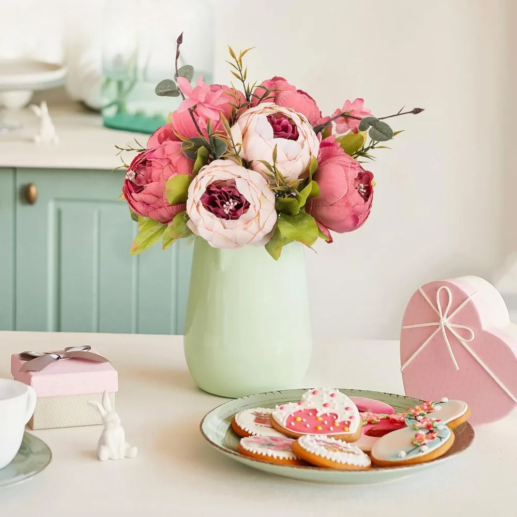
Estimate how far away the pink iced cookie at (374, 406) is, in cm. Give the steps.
Endpoints: (348, 396), (395, 412)
Actual size ≈ 5.3 cm
Apparent size = √((395 − 348)² + (412 − 396)²) = 50 px
Focal length ≈ 1750 px
Distance from the camera = focal length × actual size / apparent size = 1750 × 5.3 / 50 = 185.5 cm
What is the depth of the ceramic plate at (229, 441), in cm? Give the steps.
Endpoints: (203, 436), (475, 436)
Actual size ≈ 28.0 cm
Apparent size = 475 − 203 = 272 px
Distance from the camera = focal length × actual size / apparent size = 1750 × 28.0 / 272 = 180.1 cm
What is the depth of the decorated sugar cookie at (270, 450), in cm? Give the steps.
Endpoints: (237, 446), (302, 463)
Actual size ≈ 6.7 cm
Apparent size = √((302 − 237)² + (463 − 446)²) = 67 px
Distance from the camera = focal length × actual size / apparent size = 1750 × 6.7 / 67 = 175.0 cm
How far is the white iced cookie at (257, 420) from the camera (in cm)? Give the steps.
Endpoints: (231, 421), (283, 435)
Actual size ≈ 5.6 cm
Apparent size = √((283 − 231)² + (435 − 421)²) = 54 px
Distance from the camera = focal length × actual size / apparent size = 1750 × 5.6 / 54 = 181.5 cm
